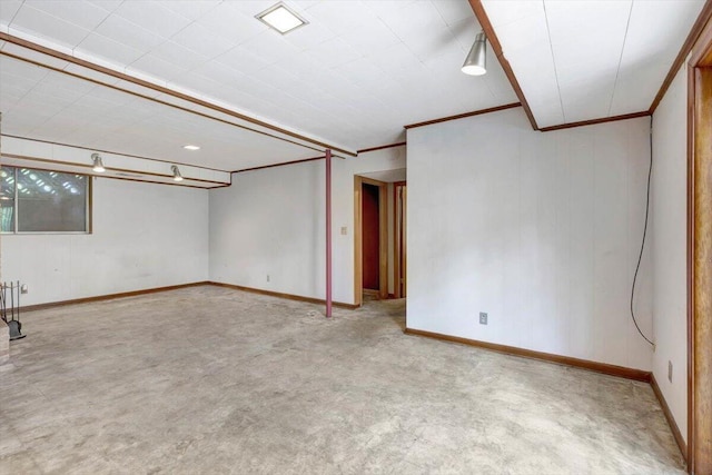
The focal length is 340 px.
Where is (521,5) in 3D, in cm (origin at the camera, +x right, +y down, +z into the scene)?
(76, -107, 157)

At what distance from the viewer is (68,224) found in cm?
604

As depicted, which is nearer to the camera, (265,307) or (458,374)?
(458,374)

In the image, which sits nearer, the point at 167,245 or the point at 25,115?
the point at 25,115

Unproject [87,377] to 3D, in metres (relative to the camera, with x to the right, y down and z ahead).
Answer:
(-2.39, 1.24, 3.04)

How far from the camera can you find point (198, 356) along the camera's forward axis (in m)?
3.53

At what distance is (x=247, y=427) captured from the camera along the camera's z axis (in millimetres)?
2258

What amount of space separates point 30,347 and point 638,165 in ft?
20.9

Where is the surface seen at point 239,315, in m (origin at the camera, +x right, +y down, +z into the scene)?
(-1.76, 1.18, 5.20)

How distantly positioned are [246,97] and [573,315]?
3716mm

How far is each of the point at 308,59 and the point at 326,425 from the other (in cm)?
259

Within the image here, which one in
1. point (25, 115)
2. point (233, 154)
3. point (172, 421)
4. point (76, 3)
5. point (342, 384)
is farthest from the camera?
point (233, 154)

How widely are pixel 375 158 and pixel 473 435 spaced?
3.98 metres

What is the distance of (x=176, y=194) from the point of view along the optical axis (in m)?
7.55

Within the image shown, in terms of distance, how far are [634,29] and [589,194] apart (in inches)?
68.6

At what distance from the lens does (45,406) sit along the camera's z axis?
2.54 meters

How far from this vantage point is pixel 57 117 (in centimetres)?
374

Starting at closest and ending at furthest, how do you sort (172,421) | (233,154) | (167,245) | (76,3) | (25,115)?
1. (76,3)
2. (172,421)
3. (25,115)
4. (233,154)
5. (167,245)

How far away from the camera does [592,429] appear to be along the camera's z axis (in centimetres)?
222

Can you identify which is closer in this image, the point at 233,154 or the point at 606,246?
the point at 606,246

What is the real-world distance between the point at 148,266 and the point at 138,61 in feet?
18.5

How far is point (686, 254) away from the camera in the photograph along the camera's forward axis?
1.96 metres

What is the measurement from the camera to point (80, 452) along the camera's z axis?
2.02m
